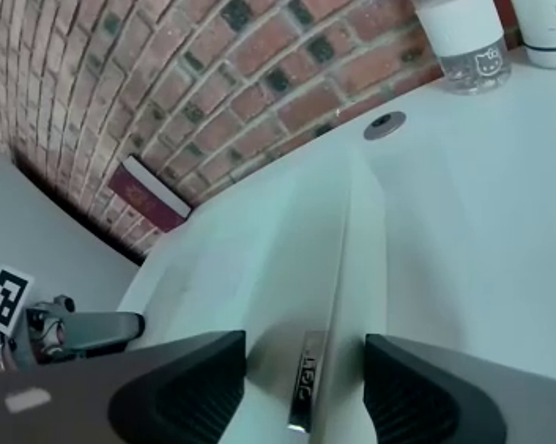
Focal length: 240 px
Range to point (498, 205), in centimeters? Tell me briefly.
In camera coordinates, point (498, 205) has a depth of 11.7 centimeters.
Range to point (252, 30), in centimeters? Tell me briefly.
In camera coordinates, point (252, 30) has a depth of 28.9 centimeters.
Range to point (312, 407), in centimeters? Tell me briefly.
In camera coordinates, point (312, 407) has a depth of 7.1 centimeters.
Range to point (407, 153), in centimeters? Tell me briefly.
In camera coordinates, point (407, 153) has a depth of 20.9 centimeters.
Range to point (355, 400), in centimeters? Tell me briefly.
In camera coordinates, point (355, 400) has a depth of 8.1 centimeters.
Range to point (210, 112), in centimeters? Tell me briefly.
In camera coordinates, point (210, 112) has a depth of 41.4 centimeters.
